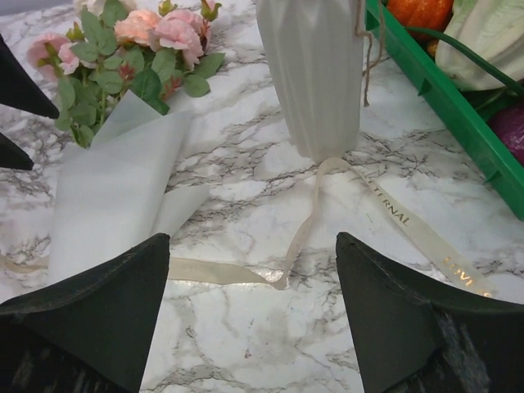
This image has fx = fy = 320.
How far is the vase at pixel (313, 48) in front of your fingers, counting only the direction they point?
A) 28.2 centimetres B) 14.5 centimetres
B

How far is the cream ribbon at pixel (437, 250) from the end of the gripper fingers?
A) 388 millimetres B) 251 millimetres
B

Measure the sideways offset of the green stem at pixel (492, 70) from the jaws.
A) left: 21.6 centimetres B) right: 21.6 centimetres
B

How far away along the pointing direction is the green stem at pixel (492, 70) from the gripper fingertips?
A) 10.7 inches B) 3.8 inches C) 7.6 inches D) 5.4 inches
C

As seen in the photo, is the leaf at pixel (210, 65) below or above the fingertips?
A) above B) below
A

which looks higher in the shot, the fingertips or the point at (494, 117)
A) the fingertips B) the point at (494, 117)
B

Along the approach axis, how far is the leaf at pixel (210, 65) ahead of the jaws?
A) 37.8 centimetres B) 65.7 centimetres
A

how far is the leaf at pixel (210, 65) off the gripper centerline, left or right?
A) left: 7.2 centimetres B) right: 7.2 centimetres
A

